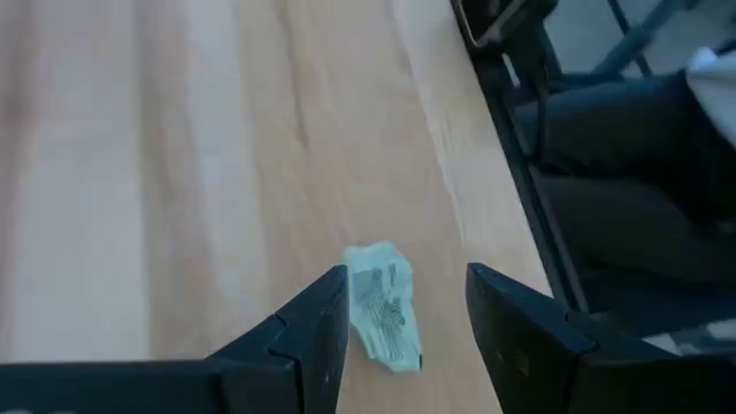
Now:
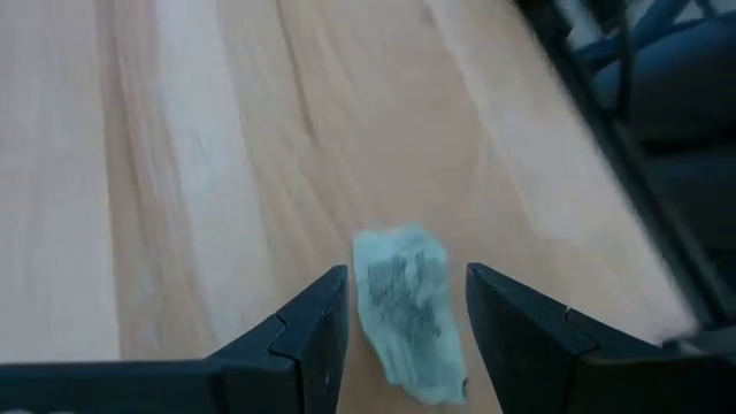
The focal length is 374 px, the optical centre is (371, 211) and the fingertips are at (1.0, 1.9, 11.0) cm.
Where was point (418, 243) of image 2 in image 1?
[390, 256]
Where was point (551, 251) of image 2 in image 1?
[474, 255]
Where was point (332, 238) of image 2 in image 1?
[321, 239]
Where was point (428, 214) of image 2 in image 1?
[391, 225]
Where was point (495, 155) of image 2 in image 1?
[442, 181]
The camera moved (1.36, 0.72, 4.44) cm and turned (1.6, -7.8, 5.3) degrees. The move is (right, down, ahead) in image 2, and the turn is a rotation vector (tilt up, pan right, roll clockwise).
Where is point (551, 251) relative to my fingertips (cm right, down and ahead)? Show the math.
Match in image 1: (474, 255)
Lens distortion: small
Corrected for the turn = (474, 255) rotated by (-1.6, 7.8, -5.3) degrees = (536, 255)
Shift in x = 536 - 551 = -15 px
Pixels from centre = 536 - 371 = 165 px
Depth = (focal length * move right - pixels from centre * move ahead) / shift = (374 * 1.36 - 165 * 4.44) / (-15) = (508.64 - 732.6) / (-15) = -223.96 / (-15) = 14.9 cm
Right of the camera = (x - centre x) * depth / focal length = (551 - 371) * 14.9 / 374 = 7.2 cm
Down from the camera = (y - centre y) * depth / focal length = (251 - 211) * 14.9 / 374 = 1.6 cm
Offset = (right, down, depth) - fingertips = (7.2, 1.6, 14.9) - (1.0, 1.9, 11.0) = (6.2, -0.3, 3.9) cm
Between the fingers? no
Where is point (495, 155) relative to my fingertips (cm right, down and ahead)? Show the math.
Match in image 1: (442, 181)
Lens distortion: small
Corrected for the turn = (442, 181) rotated by (-1.6, 7.8, -5.3) degrees = (493, 182)
Shift in y = 182 - 155 = 27 px
Pixels from centre = 182 - 211 = -29 px
Depth = (focal length * move down - pixels from centre * move ahead) / shift = (374 * 0.72 - (-29) * 4.44) / 27 = (269.28 - (-128.76)) / 27 = 398.04 / 27 = 14.7 cm
Right of the camera = (x - centre x) * depth / focal length = (495 - 371) * 14.7 / 374 = 4.9 cm
Down from the camera = (y - centre y) * depth / focal length = (155 - 211) * 14.7 / 374 = -2.2 cm
Offset = (right, down, depth) - fingertips = (4.9, -2.2, 14.7) - (1.0, 1.9, 11.0) = (3.9, -4.1, 3.7) cm
Between the fingers? no
